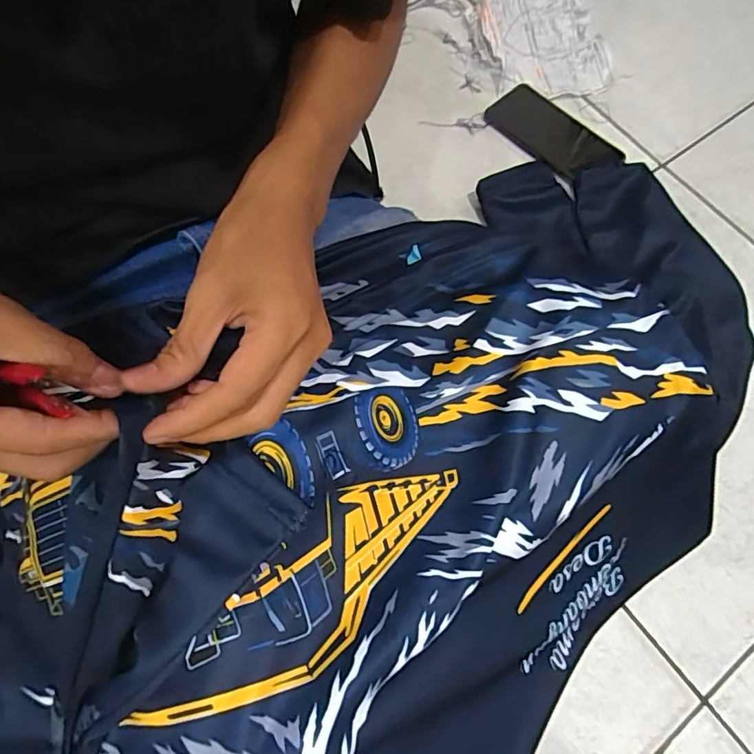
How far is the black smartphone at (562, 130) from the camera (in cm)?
60.8
